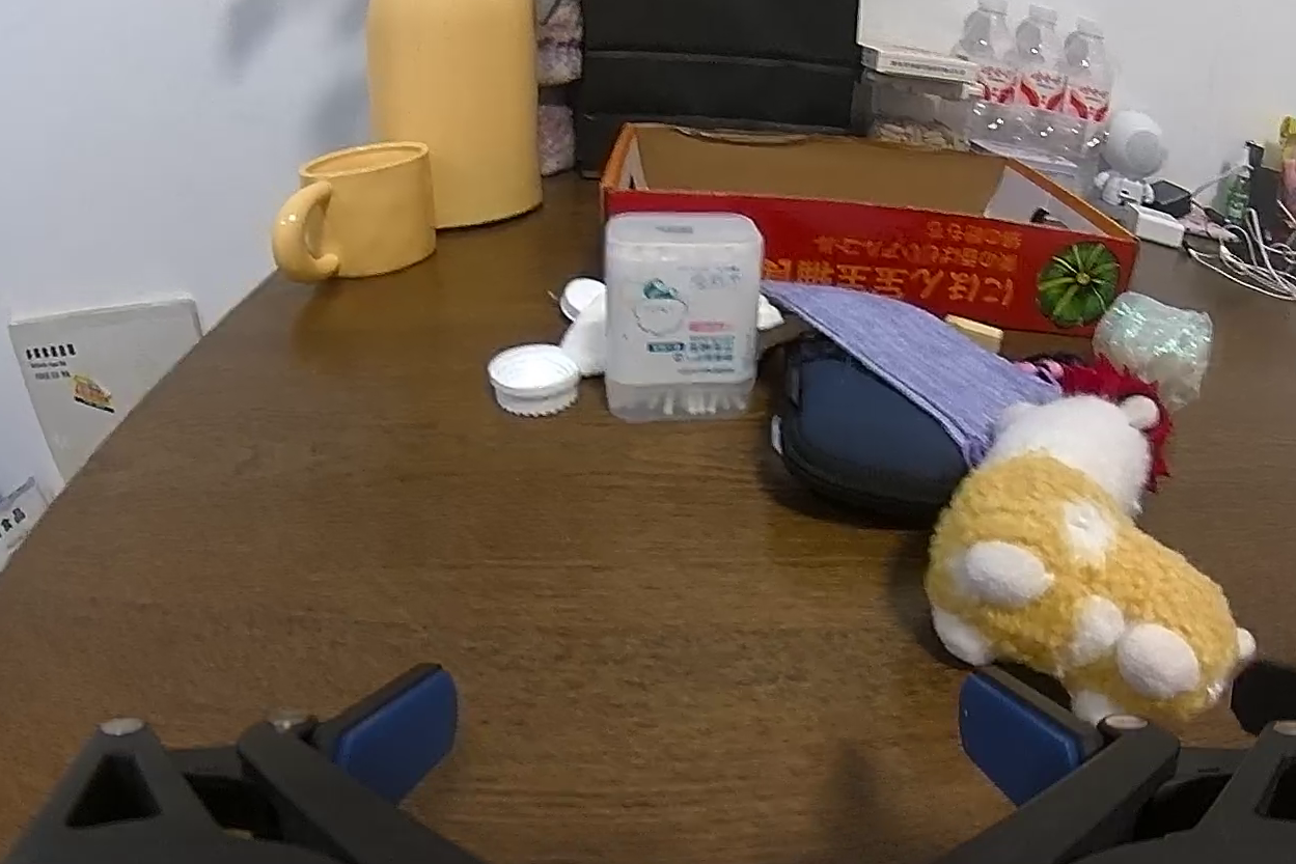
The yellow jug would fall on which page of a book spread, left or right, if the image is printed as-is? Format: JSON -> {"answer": "left"}
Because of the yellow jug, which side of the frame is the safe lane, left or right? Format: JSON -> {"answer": "right"}
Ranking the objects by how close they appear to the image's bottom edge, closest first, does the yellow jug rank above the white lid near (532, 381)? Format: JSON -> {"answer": "no"}
